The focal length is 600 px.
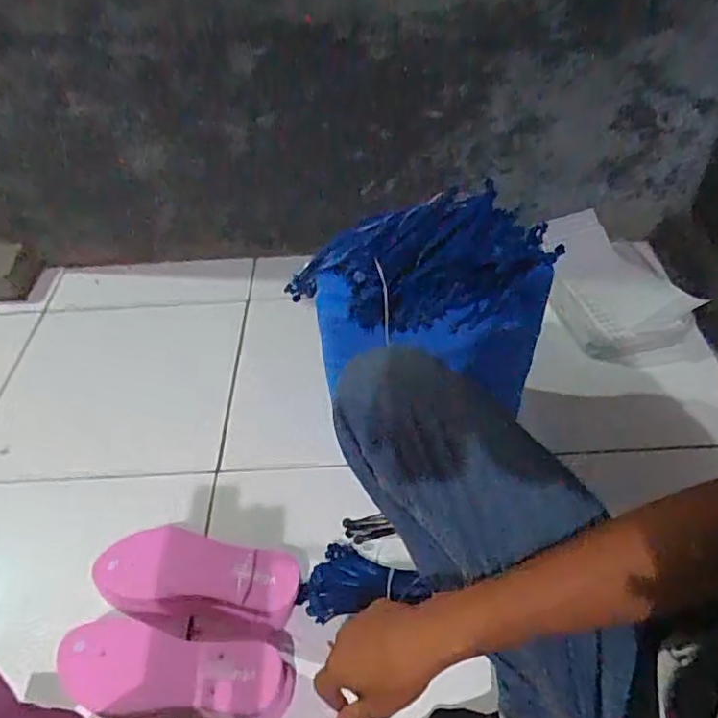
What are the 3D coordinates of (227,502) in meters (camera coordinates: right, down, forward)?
(-0.188, 0.207, 0.848)

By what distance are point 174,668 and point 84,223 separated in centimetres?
88.4

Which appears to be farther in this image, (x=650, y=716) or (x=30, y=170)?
(x=30, y=170)

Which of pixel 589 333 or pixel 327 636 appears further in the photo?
pixel 589 333

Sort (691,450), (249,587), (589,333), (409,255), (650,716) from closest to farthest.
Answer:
(650,716)
(249,587)
(409,255)
(691,450)
(589,333)

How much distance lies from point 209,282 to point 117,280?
0.635 feet

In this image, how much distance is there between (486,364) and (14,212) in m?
0.984

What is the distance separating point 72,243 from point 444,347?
0.888 metres

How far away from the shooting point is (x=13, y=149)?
1035 millimetres

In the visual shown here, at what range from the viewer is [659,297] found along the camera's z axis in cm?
99.4

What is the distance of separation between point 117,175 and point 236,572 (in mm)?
724

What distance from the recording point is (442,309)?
674mm

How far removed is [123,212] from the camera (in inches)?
44.96

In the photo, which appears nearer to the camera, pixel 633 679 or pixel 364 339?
pixel 633 679

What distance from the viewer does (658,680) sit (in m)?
0.391

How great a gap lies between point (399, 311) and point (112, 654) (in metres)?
0.491

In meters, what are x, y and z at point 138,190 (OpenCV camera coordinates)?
(-0.388, -0.296, 1.077)

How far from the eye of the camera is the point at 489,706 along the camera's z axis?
2.011 feet

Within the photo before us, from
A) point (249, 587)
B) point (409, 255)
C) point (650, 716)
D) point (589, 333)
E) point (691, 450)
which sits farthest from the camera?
point (589, 333)

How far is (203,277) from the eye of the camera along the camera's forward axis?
47.00 inches

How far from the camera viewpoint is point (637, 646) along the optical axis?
0.414 meters

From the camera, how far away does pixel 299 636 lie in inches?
27.00

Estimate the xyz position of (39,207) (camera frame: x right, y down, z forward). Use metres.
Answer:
(-0.604, -0.285, 1.156)
